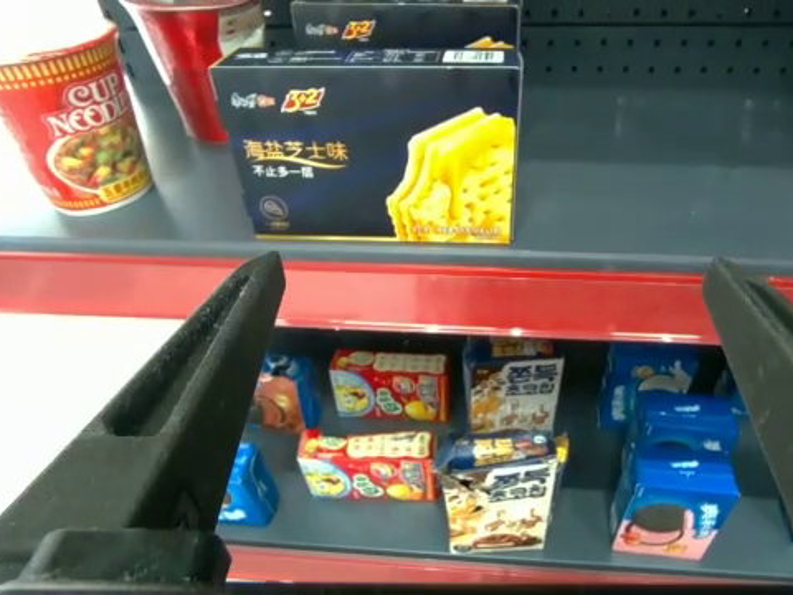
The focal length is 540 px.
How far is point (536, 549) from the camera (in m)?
0.589
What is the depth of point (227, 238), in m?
0.335
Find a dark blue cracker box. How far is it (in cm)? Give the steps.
Location: (336, 27)
Opposite edges: (293, 24), (519, 24)
Span in the image = 519 - 293 = 226 px
Physical span ≈ 16.0 cm
Distance = focal length × physical span / span in the image = 540 × 16.0 / 226 = 38.2 cm
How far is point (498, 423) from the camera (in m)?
0.662
